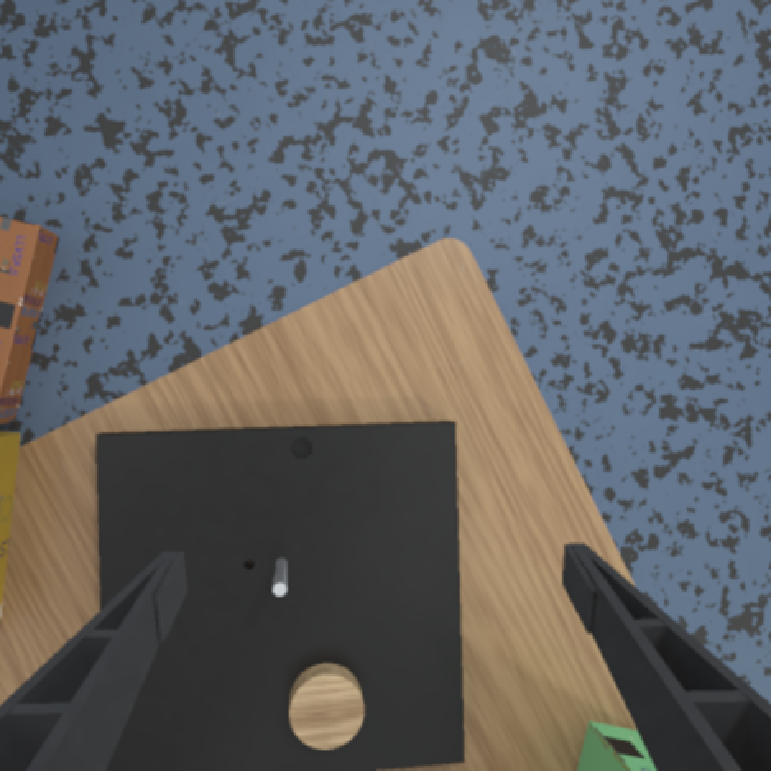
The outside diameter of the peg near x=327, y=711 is 4.2 cm.
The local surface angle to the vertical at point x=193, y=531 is 90°.
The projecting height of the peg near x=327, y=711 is 1.5 cm.
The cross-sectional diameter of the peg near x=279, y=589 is 0.7 cm.
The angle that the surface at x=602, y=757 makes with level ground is 90°.
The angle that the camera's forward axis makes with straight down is 8°.
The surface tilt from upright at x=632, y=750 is 0°.
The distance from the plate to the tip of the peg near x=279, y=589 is 4.6 cm.
